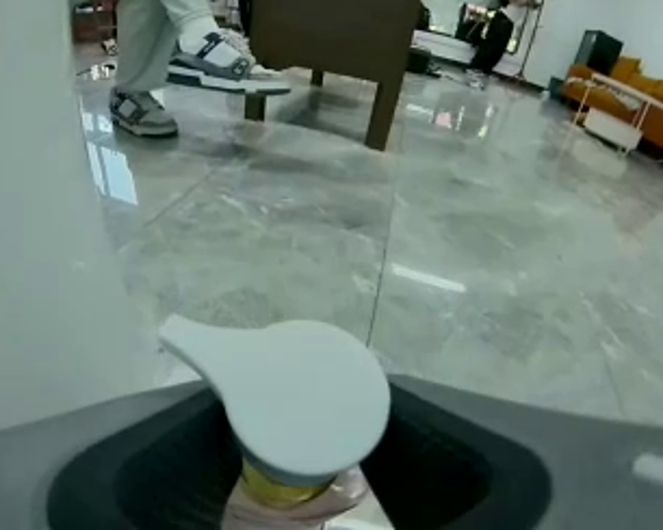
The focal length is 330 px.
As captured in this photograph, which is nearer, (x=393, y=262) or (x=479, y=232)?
(x=393, y=262)

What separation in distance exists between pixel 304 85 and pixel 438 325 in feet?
4.811

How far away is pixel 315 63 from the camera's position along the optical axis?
2.694ft

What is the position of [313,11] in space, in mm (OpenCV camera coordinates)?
(-39, -687, 726)

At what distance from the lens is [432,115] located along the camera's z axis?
4.718ft

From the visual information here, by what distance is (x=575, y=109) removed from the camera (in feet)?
10.820

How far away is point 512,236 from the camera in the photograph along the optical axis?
2.310ft

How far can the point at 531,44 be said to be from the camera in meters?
3.496

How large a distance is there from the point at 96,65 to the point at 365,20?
1775mm

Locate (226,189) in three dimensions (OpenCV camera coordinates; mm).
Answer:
(-223, -159, 655)

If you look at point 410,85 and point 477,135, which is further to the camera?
point 410,85

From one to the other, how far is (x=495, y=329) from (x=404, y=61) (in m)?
0.704

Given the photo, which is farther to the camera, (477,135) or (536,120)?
(536,120)

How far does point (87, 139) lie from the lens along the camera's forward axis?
734 mm

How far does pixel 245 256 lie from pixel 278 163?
1.192 ft

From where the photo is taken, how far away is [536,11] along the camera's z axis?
3200 mm

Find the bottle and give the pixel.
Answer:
(295, 433)

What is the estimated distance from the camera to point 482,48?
3597mm
